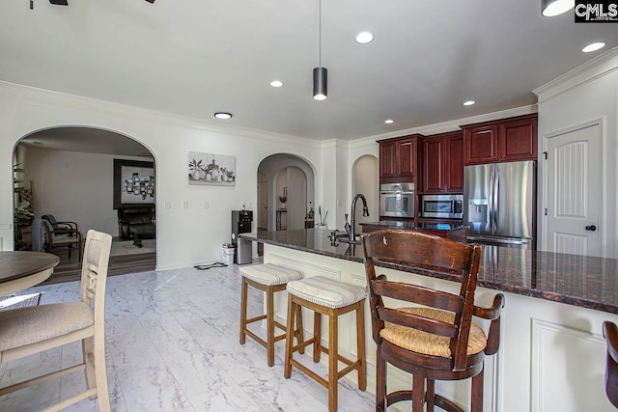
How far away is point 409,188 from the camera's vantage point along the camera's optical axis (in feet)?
17.2

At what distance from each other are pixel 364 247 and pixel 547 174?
360cm

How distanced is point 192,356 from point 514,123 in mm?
4648

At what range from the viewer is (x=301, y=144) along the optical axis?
646 centimetres

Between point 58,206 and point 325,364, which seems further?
point 58,206

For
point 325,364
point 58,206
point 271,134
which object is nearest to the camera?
point 325,364

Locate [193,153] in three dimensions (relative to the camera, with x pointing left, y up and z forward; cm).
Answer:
(193, 87, 496)

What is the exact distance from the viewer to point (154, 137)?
458cm

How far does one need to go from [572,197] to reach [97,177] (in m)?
10.0

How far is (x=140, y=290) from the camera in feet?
12.2

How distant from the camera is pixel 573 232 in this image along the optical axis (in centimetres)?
321

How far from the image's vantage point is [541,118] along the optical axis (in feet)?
12.1

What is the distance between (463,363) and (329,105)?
3831 mm

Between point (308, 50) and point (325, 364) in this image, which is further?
point (308, 50)

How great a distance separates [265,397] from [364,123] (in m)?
4.51

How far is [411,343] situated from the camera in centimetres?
108

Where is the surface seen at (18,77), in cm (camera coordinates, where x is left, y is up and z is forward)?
(325, 144, 332)

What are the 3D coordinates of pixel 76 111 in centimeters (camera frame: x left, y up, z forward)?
(309, 126, 396)

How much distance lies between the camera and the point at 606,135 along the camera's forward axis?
9.19 ft

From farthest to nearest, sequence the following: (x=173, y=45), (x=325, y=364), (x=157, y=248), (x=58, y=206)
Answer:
1. (x=58, y=206)
2. (x=157, y=248)
3. (x=173, y=45)
4. (x=325, y=364)

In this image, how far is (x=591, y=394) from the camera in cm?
104

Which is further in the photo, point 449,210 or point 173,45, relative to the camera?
point 449,210

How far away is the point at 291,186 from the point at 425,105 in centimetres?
605
